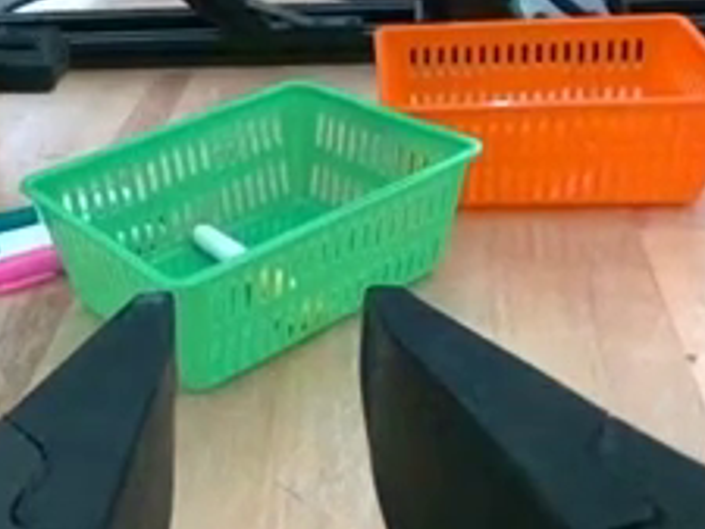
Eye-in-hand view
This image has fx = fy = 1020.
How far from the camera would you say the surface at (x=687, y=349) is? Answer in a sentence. The surface at (x=687, y=349) lies at roughly 15.4in from the camera.
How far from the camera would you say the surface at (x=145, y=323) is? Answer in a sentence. The surface at (x=145, y=323) lies at roughly 3.7in from the camera.
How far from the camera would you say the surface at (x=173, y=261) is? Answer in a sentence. The surface at (x=173, y=261) lies at roughly 17.4in from the camera.
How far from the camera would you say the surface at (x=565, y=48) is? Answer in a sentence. The surface at (x=565, y=48) lies at roughly 21.0in from the camera.
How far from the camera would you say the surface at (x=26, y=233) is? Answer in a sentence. The surface at (x=26, y=233) lies at roughly 17.6in from the camera.
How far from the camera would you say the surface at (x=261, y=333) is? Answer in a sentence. The surface at (x=261, y=333) lies at roughly 14.5in from the camera.
